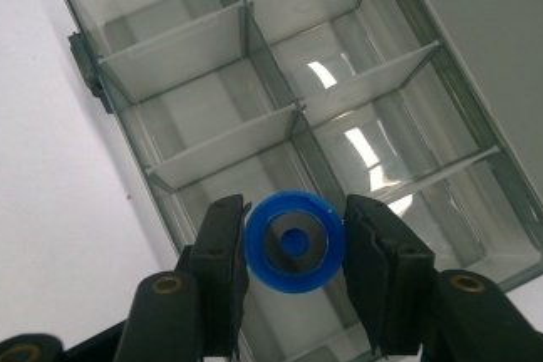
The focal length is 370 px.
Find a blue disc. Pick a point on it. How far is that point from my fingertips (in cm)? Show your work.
Where the fingertips would meet: pixel (291, 222), depth ≈ 11.2 cm
Blue disc: pixel (294, 238), depth ≈ 9.0 cm
Ahead = object depth - fingertip depth = 9.0 - 11.2 = -2.2 cm
Right of the fingertips ≈ -0.1 cm
Down from the fingertips ≈ 0.3 cm
Distance = √(ahead² + right² + down²) = √((-2.2)² + (-0.1)² + 0.3²) = 2.2 cm
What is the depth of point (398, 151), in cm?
18.3
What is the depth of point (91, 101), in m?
0.182
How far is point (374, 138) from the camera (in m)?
0.183
